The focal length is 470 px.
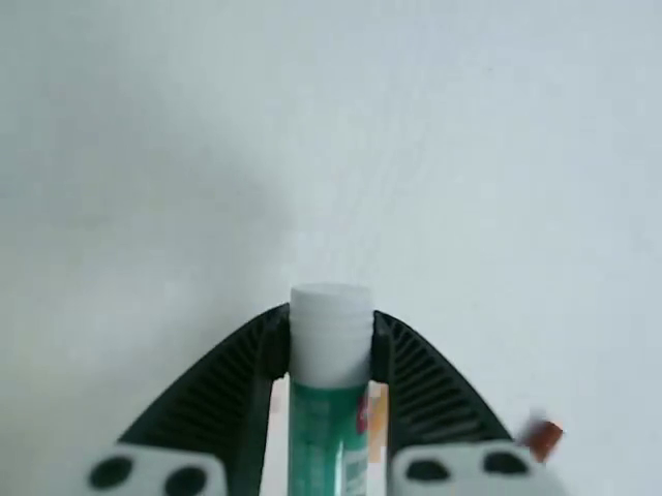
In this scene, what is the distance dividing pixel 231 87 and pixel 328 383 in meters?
0.111

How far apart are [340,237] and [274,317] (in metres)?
0.063

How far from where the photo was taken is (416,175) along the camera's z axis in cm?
18.8

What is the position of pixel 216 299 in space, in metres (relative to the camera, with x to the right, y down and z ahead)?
(-0.047, 0.019, 0.175)

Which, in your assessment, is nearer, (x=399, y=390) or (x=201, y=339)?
(x=399, y=390)

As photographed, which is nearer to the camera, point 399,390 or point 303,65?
point 399,390

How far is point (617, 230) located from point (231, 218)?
6.70 inches

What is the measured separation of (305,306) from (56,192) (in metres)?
0.101

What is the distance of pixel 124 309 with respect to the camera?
0.551ft

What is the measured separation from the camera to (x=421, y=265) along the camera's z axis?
192mm

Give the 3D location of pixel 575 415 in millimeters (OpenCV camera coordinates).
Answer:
(108, 77, 216)

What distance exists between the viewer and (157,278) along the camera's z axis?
16.9cm

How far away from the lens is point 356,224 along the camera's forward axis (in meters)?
0.184

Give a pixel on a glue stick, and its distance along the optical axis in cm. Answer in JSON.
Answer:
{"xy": [328, 414], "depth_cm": 12.0}

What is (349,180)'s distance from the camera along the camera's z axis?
18.2 cm

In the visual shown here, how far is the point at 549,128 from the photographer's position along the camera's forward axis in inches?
7.86

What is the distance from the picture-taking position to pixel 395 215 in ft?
0.615

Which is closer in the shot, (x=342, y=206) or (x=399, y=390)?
(x=399, y=390)
